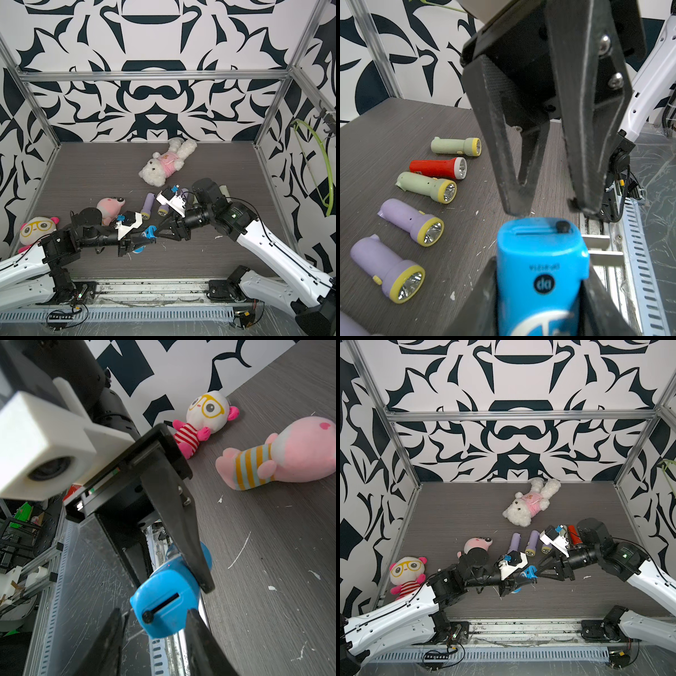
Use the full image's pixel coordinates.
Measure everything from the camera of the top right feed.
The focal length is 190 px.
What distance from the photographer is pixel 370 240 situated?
13.37 inches

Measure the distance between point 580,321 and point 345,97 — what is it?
0.844 metres

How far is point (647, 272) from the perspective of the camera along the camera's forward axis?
11.87 inches

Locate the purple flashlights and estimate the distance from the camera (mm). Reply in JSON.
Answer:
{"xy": [412, 222], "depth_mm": 354}

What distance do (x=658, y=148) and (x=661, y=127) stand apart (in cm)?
14.1

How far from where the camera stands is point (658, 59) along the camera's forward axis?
0.896 ft

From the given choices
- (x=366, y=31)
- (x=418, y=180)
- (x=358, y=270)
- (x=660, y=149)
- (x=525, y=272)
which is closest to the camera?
(x=525, y=272)

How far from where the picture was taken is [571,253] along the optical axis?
6.8 centimetres

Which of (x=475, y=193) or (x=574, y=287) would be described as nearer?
(x=574, y=287)

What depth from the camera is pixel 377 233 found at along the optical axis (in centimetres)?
38.9

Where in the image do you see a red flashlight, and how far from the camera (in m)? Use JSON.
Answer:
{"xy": [438, 168], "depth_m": 0.443}

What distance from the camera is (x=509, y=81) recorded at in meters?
0.117

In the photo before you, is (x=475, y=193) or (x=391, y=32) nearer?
(x=475, y=193)

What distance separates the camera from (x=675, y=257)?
12.31 inches

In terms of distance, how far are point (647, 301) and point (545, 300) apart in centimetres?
33.0

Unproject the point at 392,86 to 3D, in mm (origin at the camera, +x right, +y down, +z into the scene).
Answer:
(-436, -299, 790)

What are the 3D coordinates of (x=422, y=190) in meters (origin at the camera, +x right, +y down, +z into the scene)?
(-0.166, 0.042, 0.410)

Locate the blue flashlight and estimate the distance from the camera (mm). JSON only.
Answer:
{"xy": [540, 262], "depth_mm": 67}

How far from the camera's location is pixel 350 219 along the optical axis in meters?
0.412

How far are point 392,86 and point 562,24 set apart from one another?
88.7cm
